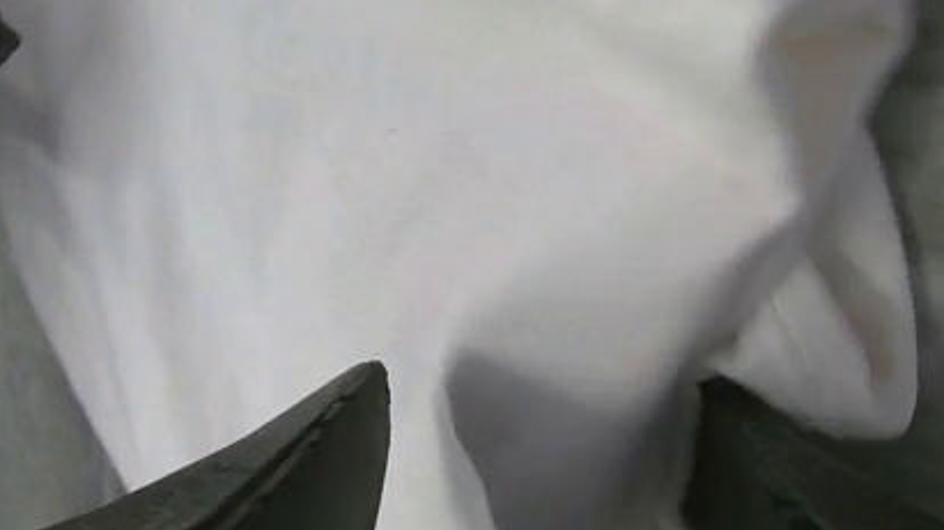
remaining stroke from the jaw tips to the white cloth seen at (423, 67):
4 cm
the white cloth horizontal side vs hand:
left
